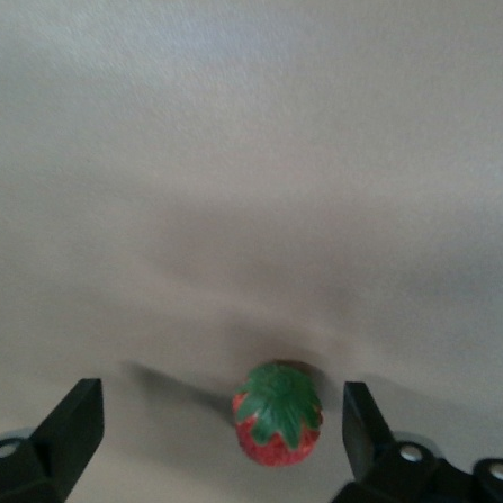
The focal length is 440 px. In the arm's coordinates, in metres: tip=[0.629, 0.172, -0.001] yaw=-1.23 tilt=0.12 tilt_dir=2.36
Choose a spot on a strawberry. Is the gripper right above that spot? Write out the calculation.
Strawberry: at (277, 404)
Going straight down, the gripper lands at: (228, 388)
Offset right in the image ≈ 0.019 m
Offset up in the image ≈ 0.009 m (measured in the arm's xy plane; from this camera angle, the point appears below the landing spot)
Image right, in the arm's axes = (cos(yaw), sin(yaw)) = (cos(-1.23), sin(-1.23)) = (0.334, -0.942)
Image up, in the arm's axes = (-sin(yaw), cos(yaw)) = (0.942, 0.334)
Move = offset right × image right + offset up × image up = 0.019 × (0.334, -0.942) + 0.009 × (0.942, 0.334) = (0.015, -0.015) m
New position = tip + move = (0.629, 0.172) + (0.015, -0.015) = (0.644, 0.157) m
Distance to move = √(0.015² + (-0.015)²) = 0.021 m
Lined up (within 0.02 m)? 0.021 ≥ 0.02, so no
